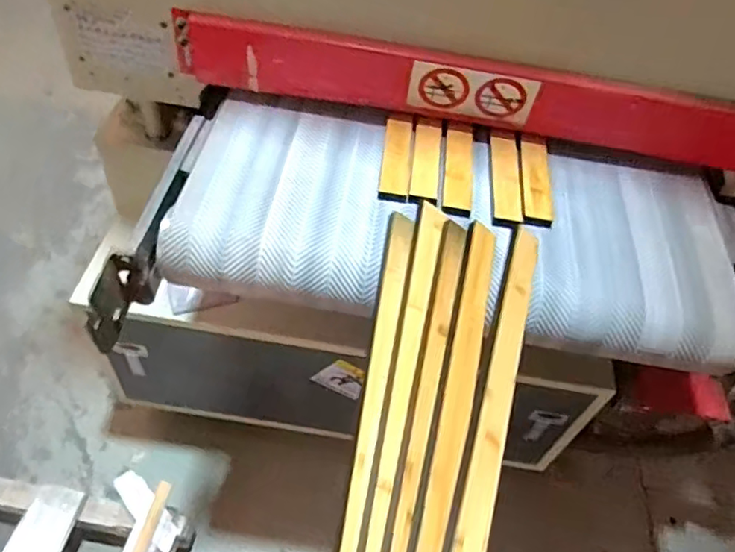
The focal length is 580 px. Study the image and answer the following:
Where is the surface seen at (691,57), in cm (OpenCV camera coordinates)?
(49.8, -33.5, 89.2)

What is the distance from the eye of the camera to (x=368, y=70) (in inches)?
34.43

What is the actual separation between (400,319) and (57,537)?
98.7cm

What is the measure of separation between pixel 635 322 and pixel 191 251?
0.581 meters

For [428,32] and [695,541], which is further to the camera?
[695,541]

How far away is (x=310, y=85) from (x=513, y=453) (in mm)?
887

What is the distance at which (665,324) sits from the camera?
0.762 m

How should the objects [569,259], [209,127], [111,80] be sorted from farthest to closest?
[111,80] > [209,127] > [569,259]

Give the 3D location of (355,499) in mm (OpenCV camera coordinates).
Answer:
(-11, 206, 534)

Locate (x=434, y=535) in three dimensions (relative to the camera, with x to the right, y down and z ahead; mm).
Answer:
(59, 227, 506)

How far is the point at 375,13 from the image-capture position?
0.979 m

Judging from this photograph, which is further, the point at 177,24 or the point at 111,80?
the point at 111,80

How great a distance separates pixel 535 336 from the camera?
746 mm

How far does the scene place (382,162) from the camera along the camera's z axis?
33.28 inches

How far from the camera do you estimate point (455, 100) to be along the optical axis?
0.878 metres

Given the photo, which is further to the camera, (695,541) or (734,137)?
(695,541)

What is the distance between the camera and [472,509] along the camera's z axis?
1.713ft

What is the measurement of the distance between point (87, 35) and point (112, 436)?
97.6 cm

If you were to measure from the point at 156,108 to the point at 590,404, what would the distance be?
992mm

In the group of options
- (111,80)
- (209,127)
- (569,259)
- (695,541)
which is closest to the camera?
(569,259)

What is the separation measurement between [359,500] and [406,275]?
0.875 ft

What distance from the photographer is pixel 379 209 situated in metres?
0.791

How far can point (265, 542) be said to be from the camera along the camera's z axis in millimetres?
1357
